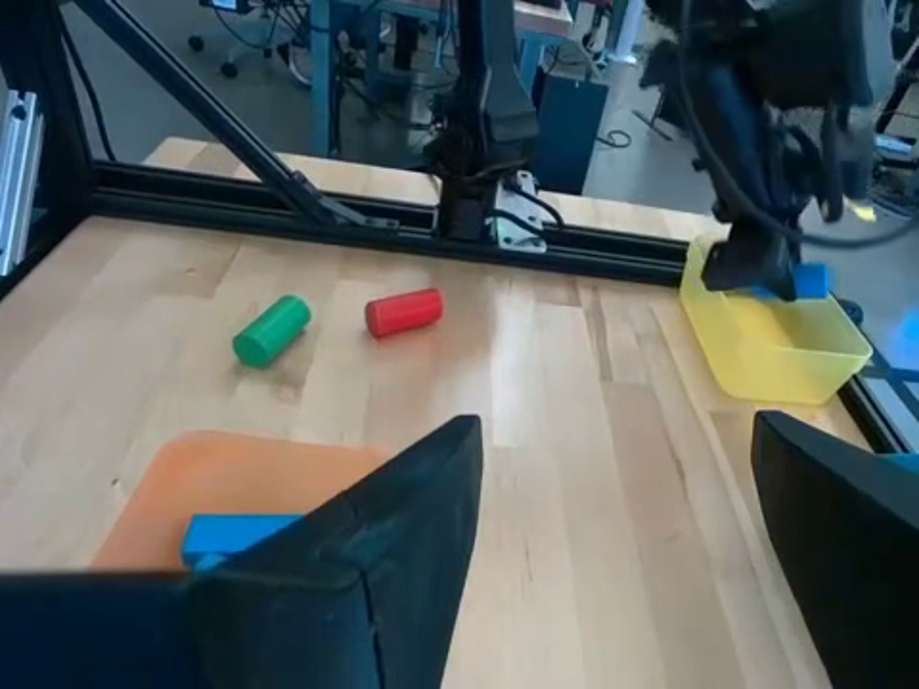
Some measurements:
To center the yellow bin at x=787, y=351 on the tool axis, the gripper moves 18.9cm right and 13.4cm down.
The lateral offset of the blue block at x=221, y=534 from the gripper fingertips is 19.1cm left.
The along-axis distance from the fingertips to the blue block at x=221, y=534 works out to 18.4cm.
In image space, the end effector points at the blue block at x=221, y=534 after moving down.
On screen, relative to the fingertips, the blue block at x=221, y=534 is lower.
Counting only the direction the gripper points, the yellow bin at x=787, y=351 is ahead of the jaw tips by 38.6cm.
